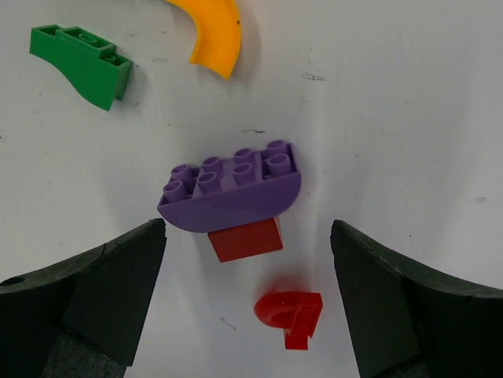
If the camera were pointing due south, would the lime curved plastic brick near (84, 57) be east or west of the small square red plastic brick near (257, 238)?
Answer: east
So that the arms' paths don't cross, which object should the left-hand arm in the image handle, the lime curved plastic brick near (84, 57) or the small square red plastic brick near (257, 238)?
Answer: the lime curved plastic brick
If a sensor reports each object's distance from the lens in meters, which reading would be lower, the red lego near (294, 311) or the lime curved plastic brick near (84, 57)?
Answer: the lime curved plastic brick
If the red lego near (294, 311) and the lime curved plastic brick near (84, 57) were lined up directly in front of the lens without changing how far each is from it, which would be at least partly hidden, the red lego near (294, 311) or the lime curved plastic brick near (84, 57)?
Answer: the red lego
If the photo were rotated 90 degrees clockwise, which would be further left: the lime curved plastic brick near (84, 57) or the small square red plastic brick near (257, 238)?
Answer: the small square red plastic brick
